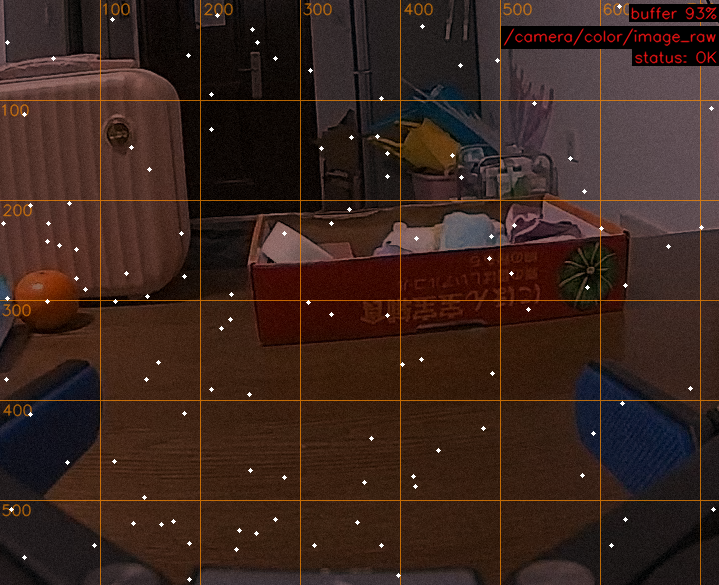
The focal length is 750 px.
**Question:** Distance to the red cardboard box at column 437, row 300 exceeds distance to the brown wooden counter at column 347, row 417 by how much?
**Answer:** Roughly 131 mm farther from the camera.

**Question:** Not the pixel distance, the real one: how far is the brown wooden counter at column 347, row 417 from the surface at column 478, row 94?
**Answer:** Just about 3003 mm.

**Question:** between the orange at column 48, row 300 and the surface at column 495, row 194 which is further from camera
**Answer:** The surface at column 495, row 194, it's more distant.

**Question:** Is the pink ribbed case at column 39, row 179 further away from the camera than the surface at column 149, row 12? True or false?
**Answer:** False.

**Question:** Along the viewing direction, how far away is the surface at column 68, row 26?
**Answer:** Its depth is about 3599 mm.

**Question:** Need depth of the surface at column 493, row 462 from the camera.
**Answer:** The depth is 419 mm.

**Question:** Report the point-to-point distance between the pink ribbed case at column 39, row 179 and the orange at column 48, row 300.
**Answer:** Just about 131 mm.

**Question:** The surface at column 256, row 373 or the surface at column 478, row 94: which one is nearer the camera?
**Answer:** The surface at column 256, row 373, I think.

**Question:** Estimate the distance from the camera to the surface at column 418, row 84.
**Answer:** It's roughly 3241 mm from the lens.

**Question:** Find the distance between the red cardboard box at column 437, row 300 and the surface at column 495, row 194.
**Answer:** Just about 1668 mm.

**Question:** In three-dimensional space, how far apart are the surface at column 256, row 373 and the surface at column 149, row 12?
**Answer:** About 4766 mm, straight-line.

